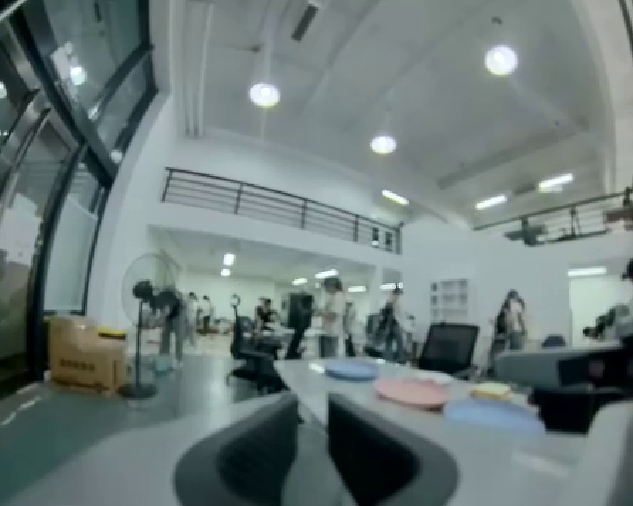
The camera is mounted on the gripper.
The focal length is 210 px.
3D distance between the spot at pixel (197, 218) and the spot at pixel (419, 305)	16 ft
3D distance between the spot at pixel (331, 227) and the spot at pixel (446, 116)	13 ft
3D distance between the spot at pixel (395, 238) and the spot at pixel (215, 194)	15 ft
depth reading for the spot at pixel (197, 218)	12 ft
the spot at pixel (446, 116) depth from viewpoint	15 ft
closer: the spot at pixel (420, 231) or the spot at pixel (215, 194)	The spot at pixel (215, 194)
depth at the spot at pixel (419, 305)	15 ft
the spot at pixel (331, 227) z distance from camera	17 ft
